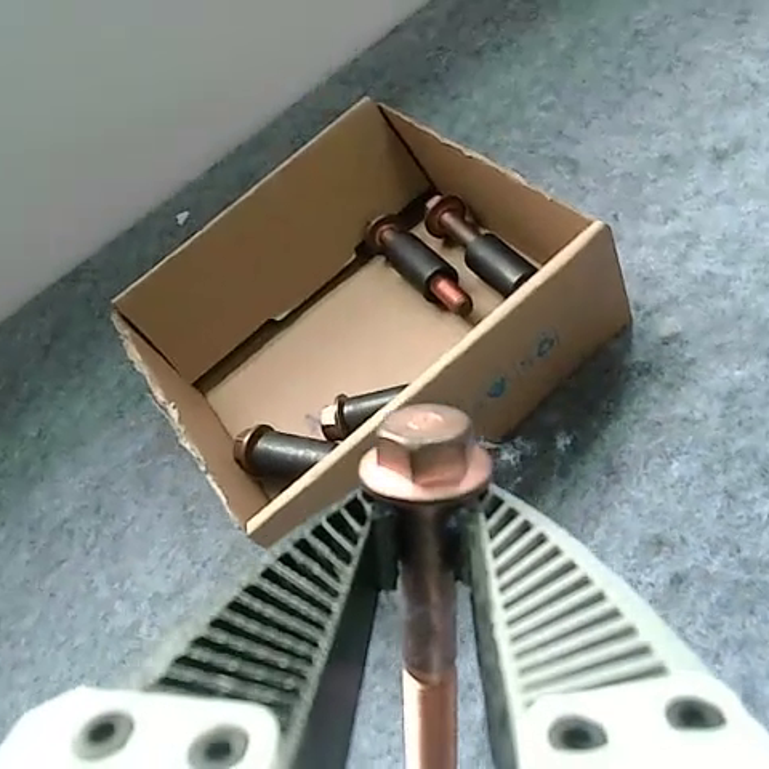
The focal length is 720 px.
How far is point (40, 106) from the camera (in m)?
0.394
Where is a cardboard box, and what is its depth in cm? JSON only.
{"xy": [261, 321], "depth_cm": 33.3}
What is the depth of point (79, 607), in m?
0.287
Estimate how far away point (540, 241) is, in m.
0.290
